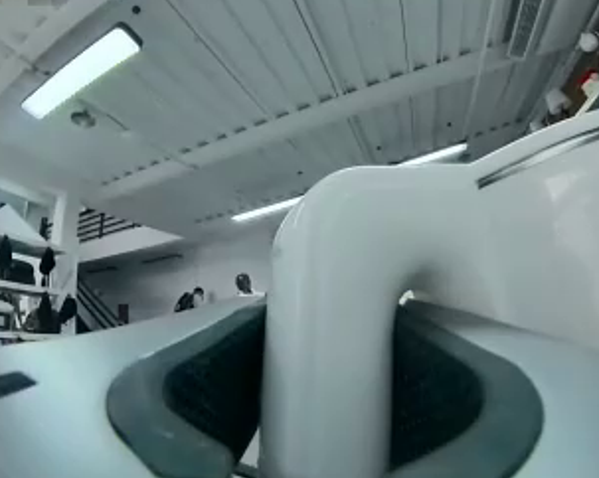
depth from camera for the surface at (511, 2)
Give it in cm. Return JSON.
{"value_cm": 159.2}
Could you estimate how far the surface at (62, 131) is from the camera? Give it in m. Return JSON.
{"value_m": 2.566}
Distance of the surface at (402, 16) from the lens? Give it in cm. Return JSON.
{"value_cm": 176.0}
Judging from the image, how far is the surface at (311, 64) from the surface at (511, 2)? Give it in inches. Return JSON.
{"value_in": 72.7}
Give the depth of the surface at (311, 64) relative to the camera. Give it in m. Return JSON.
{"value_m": 2.200}
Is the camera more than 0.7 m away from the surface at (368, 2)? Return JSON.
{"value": true}
